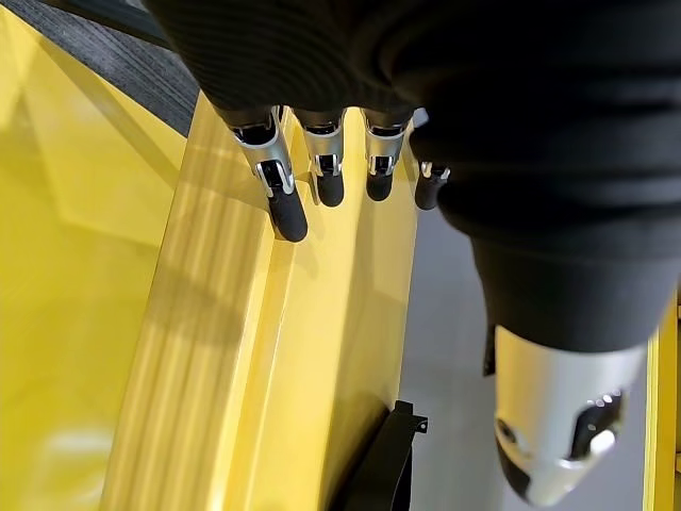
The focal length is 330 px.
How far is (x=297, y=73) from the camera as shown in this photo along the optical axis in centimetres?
7.3

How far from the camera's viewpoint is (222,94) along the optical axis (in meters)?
0.084

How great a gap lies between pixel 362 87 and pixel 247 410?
117 millimetres

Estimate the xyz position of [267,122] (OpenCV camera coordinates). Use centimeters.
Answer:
(-2.5, -4.7, 10.3)

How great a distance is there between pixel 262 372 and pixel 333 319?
3.43 inches

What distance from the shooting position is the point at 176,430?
12.4 centimetres

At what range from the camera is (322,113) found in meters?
0.115

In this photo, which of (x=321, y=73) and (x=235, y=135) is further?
(x=235, y=135)

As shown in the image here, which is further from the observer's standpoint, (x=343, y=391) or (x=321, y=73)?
(x=343, y=391)

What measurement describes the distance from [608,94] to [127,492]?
0.174 m

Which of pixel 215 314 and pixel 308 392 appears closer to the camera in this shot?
pixel 215 314

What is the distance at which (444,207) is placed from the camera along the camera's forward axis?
0.062 metres

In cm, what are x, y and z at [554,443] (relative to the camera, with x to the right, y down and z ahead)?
(4.3, 3.5, 6.9)

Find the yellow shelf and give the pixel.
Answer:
[212, 350]

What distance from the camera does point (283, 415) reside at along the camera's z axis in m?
0.157

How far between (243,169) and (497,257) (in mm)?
117

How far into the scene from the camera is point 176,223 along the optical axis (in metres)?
0.143

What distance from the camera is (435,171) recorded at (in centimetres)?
14.7
